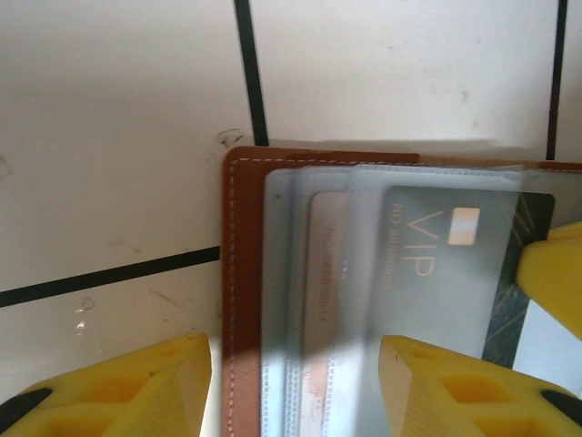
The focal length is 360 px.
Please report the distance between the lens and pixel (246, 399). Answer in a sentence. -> In this image, the depth of pixel (246, 399) is roughly 10.6 centimeters.
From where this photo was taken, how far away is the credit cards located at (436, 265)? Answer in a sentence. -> The credit cards located at (436, 265) sits 10.5 centimeters from the camera.
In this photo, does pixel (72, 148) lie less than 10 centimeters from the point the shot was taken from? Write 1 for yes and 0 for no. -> 1
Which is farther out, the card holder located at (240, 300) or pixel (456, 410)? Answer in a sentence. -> Comparing the card holder located at (240, 300) with pixel (456, 410), the object at greater depth is the card holder located at (240, 300).
